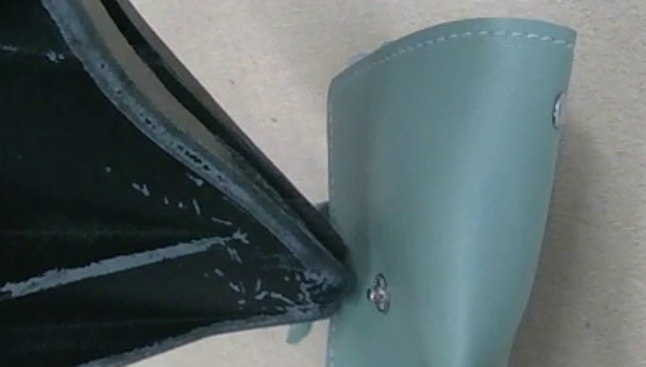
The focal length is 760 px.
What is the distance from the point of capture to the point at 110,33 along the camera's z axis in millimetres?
108

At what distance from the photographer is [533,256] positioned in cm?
13.6

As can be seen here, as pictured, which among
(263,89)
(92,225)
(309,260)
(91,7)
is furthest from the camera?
(263,89)

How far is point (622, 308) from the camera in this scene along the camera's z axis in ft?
0.546

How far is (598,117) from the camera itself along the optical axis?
17.2 centimetres

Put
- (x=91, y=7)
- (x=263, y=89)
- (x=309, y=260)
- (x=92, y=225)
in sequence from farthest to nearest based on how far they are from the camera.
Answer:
(x=263, y=89), (x=309, y=260), (x=92, y=225), (x=91, y=7)

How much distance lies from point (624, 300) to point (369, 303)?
0.199ft

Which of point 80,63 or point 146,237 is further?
point 146,237

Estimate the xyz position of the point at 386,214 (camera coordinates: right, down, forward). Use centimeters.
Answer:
(1.3, 0.6, 15.3)

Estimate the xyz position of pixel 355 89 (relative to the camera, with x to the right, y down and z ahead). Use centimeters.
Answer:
(0.8, -2.0, 16.5)

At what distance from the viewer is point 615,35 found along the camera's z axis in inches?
6.68

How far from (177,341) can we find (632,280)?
0.100m

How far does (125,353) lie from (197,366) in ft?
0.355

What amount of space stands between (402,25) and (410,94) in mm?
65

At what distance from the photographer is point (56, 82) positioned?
0.113 m

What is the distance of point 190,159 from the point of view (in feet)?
0.408

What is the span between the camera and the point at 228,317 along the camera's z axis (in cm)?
15.3

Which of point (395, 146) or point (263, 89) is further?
point (263, 89)

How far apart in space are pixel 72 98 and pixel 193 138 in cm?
1.8

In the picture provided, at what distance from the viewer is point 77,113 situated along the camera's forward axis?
0.118 meters

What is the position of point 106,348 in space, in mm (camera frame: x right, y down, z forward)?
(-37, 29, 140)

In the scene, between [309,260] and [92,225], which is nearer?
[92,225]

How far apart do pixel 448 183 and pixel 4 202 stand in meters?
0.071
